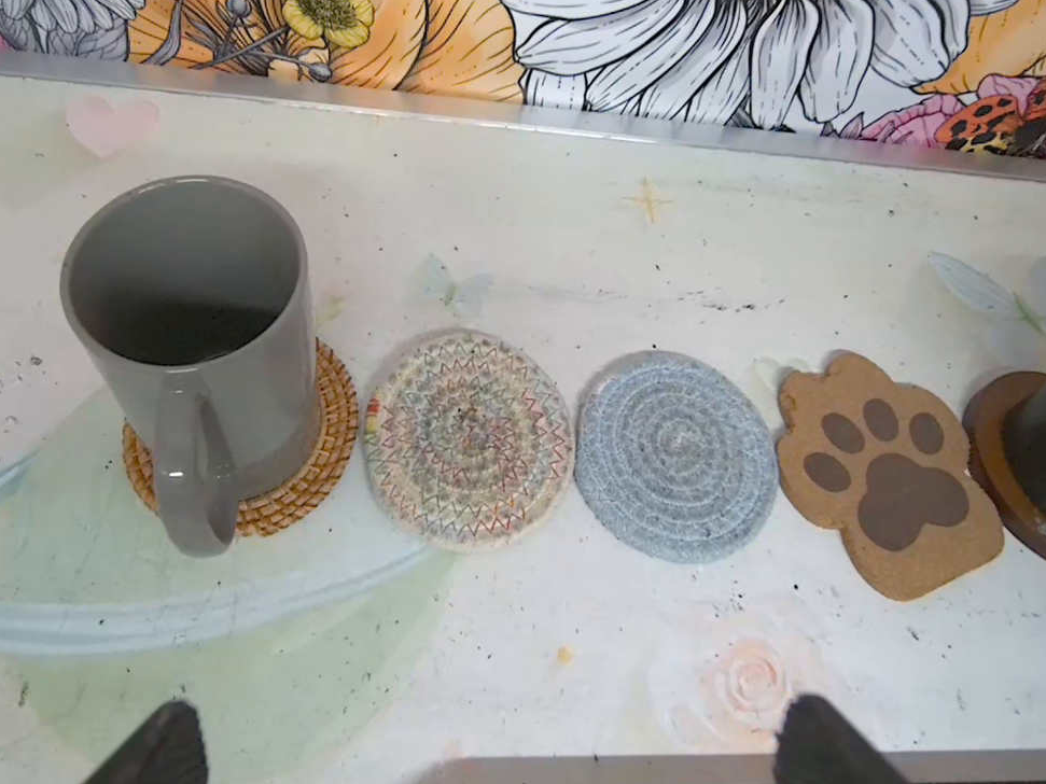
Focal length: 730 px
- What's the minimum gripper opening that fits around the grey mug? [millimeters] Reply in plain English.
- That'd be about 70 millimeters.
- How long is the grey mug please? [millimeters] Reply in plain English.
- About 129 millimeters.
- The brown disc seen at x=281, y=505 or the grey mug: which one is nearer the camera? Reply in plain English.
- The grey mug is the nearer one.
